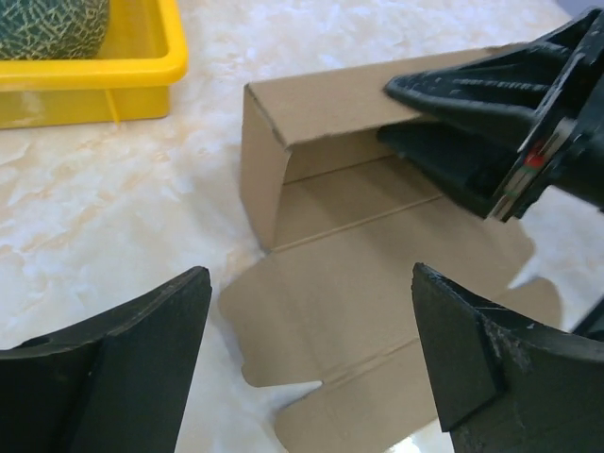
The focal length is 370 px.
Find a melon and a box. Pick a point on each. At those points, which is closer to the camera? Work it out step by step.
Melon: at (39, 28), depth ≈ 19.1 cm
Box: at (344, 214), depth ≈ 28.2 cm
Compare the depths: 19.1 < 28.2
Closer to the camera: melon
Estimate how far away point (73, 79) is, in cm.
20.2
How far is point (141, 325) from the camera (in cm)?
9.0
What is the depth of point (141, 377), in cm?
9.0
